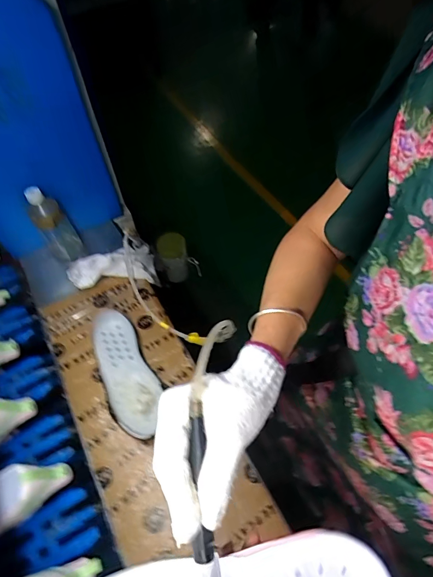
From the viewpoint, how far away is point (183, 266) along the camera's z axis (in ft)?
3.076

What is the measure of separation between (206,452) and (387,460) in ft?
0.639

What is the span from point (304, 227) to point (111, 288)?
0.503 meters

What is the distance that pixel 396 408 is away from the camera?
0.268 meters

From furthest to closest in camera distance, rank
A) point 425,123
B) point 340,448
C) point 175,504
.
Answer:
point 340,448
point 175,504
point 425,123

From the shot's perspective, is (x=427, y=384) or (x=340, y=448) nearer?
(x=427, y=384)

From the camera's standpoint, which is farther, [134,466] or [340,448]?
[134,466]

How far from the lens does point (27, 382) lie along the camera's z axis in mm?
715

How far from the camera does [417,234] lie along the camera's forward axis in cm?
23.7

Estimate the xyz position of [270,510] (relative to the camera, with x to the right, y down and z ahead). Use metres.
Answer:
(0.082, 0.338, 0.549)

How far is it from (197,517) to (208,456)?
0.128ft

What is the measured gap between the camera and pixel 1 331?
2.575 feet

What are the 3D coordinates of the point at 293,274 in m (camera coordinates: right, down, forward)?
(0.087, -0.016, 0.405)

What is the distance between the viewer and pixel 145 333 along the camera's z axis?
72.3 centimetres

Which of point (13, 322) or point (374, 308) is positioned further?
point (13, 322)

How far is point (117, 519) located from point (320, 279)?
0.468 metres

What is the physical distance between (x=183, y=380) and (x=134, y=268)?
0.877ft

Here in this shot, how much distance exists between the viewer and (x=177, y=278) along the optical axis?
3.206 ft

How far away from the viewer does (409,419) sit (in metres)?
0.257

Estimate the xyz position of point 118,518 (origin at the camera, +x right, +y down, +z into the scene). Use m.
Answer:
(-0.149, 0.349, 0.547)

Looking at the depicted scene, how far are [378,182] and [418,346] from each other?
12.6 cm

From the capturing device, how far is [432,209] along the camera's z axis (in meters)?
0.223

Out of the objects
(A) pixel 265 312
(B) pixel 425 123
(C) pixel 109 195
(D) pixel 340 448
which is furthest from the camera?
(C) pixel 109 195
